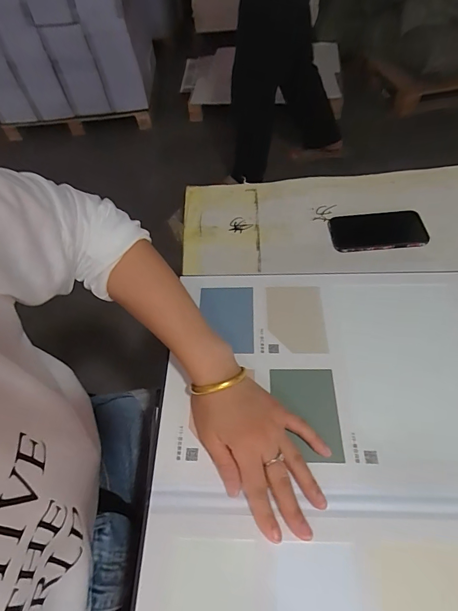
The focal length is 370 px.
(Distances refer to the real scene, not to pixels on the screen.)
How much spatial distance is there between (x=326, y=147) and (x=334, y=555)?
5.842ft

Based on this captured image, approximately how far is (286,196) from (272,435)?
1.518ft

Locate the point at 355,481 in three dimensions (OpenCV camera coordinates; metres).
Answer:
(0.120, 0.167, 0.349)

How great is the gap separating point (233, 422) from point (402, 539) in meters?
0.17

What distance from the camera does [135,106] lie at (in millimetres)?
2069

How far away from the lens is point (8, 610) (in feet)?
0.71

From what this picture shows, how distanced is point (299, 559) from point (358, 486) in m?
0.08

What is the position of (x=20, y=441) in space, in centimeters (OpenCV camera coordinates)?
(-13.1, 8.6, 23.2)

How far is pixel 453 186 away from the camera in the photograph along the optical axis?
0.66 m

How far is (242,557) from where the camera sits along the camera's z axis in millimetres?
321

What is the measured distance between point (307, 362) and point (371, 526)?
16.6 cm

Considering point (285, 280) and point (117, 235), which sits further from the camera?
point (285, 280)

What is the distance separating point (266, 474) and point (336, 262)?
0.36m

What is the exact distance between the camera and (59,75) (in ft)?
6.26

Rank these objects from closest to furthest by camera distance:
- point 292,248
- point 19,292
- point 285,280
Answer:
point 19,292, point 285,280, point 292,248

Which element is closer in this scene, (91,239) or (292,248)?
(91,239)

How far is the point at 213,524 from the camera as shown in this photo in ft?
1.10

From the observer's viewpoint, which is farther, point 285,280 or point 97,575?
point 285,280

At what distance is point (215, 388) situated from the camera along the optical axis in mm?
361

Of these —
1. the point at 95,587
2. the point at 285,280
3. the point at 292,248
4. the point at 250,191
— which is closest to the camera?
the point at 95,587

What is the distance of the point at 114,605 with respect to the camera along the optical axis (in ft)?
1.23

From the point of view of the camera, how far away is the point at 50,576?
0.27 metres

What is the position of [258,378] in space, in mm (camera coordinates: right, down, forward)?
(34, 83, 417)
